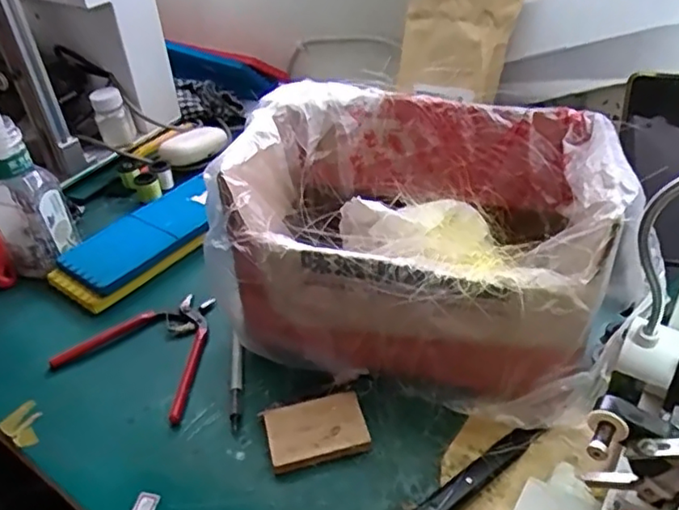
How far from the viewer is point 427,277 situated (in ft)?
1.34

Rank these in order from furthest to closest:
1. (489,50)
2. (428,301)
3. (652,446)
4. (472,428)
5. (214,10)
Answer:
1. (214,10)
2. (489,50)
3. (472,428)
4. (428,301)
5. (652,446)

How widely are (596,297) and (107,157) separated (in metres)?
0.61

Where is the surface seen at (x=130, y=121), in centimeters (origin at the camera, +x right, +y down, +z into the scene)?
(-26.7, -17.0, 77.5)

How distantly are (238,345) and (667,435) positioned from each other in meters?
0.34

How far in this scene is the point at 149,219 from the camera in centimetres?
65.5

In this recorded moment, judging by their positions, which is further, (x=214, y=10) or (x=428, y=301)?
(x=214, y=10)

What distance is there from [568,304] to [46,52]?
2.177ft

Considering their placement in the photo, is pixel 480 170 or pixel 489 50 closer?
pixel 480 170

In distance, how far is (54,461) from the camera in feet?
1.48

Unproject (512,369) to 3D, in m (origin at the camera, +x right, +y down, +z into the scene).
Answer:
(0.119, 0.078, 0.415)

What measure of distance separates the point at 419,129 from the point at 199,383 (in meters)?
0.28

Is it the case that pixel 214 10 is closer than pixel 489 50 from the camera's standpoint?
No

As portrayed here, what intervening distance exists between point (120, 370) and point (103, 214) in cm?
25.1

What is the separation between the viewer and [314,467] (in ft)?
1.42

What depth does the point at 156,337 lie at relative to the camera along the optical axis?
542 millimetres

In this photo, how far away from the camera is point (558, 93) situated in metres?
0.66

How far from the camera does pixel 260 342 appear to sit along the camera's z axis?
513mm

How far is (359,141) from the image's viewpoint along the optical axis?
0.53 meters

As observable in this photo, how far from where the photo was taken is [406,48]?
28.10 inches

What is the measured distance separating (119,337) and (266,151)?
21.7 centimetres

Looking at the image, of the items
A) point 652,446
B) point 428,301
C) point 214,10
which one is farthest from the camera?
point 214,10

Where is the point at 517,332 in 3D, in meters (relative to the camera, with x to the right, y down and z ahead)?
(0.119, 0.051, 0.405)
